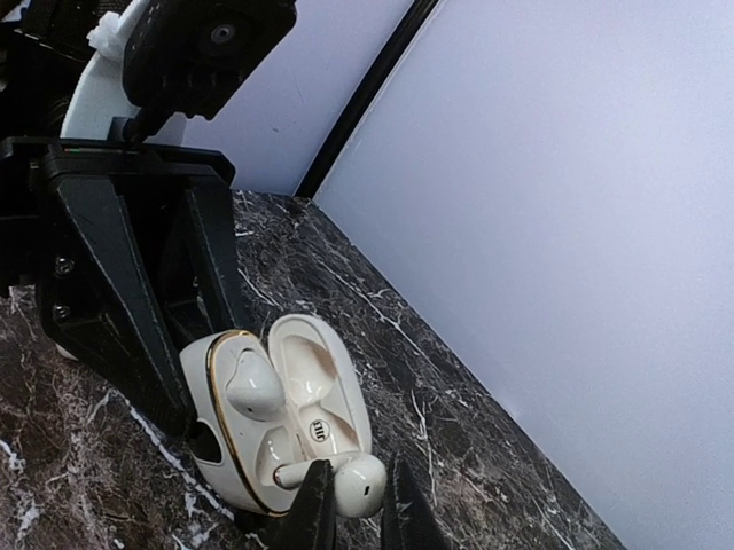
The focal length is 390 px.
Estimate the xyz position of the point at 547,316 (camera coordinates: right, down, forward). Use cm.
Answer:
(30.9, 6.6, 58.2)

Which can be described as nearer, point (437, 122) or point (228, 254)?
point (228, 254)

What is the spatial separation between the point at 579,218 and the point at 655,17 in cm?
38.4

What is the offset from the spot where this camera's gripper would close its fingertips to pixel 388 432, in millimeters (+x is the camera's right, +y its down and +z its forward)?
(36, 126, 327)

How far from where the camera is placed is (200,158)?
152 millimetres

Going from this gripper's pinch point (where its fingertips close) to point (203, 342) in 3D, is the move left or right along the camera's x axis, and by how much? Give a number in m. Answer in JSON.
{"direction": "left", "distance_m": 0.040}

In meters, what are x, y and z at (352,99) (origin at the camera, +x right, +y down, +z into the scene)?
(-0.007, -0.373, 0.773)

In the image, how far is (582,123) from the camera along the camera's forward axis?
20.71 inches

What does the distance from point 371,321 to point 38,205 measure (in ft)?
1.68

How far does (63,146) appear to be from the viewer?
0.334ft

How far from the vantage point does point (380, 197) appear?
768mm

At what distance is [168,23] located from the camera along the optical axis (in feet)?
0.26

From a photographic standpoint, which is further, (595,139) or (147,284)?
(595,139)

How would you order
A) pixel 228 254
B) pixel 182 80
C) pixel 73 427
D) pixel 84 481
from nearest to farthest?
pixel 182 80 < pixel 228 254 < pixel 84 481 < pixel 73 427

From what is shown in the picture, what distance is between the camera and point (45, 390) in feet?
0.77

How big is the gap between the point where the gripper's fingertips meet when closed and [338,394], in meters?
0.02

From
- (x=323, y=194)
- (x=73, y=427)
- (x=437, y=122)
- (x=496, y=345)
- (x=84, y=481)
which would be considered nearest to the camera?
(x=84, y=481)

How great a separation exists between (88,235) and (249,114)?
0.63 m

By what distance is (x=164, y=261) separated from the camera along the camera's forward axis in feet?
0.45

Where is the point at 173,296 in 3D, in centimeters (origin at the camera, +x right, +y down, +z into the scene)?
(-7.1, 0.8, 14.1)

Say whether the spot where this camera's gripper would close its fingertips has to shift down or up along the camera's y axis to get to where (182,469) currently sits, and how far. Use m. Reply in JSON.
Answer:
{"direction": "down", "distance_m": 0.100}

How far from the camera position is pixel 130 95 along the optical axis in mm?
92

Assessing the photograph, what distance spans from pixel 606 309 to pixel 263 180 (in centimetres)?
68.2

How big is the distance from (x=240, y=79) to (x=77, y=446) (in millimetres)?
279

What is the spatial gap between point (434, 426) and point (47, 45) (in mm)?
519

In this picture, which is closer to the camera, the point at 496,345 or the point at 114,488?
the point at 114,488

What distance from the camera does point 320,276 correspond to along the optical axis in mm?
606
